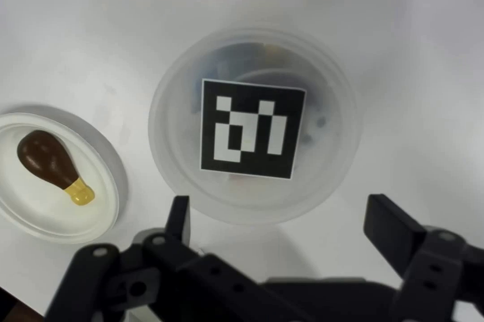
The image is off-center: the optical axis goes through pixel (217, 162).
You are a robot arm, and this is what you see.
From the gripper camera's point of view, where exactly is the lid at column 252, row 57? Please answer with x, y, z in centimetres using the axes x right, y down, z forward.
1.9, -5.6, 17.3

